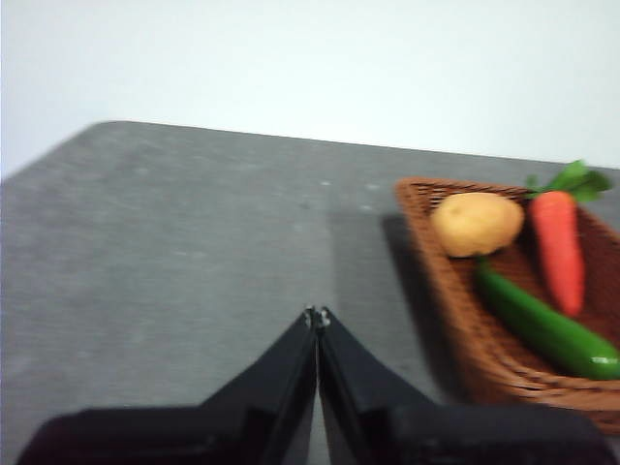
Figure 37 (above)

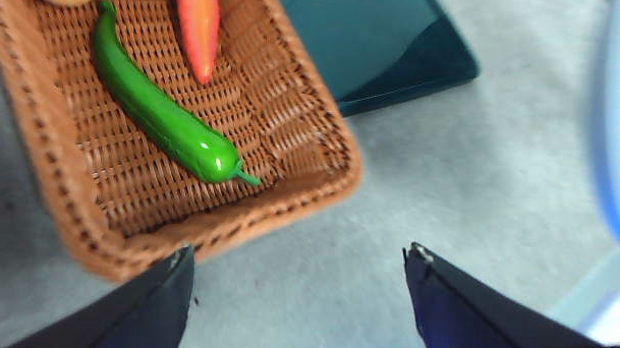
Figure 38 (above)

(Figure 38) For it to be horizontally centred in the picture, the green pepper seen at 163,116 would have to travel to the right.
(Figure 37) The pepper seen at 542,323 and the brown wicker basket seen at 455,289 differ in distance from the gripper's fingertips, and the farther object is the pepper.
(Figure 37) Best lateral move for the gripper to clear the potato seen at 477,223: left.
